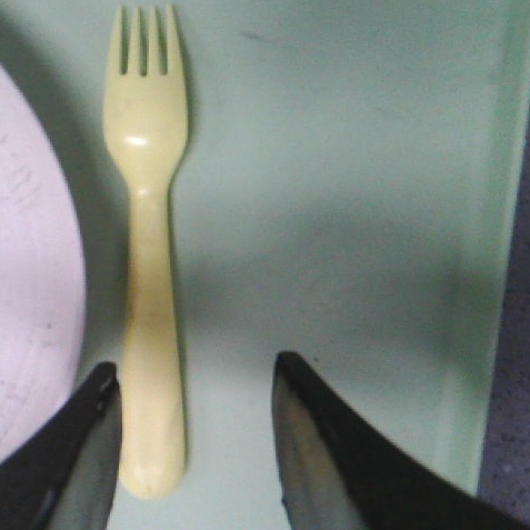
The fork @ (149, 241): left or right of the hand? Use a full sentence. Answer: In the photo, the fork @ (149, 241) is found to the left of the gripper.
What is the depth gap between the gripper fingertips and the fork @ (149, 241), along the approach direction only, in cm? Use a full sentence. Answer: For the fingertips to be even with the fork @ (149, 241), the arm must advance 6.7 centimetres.
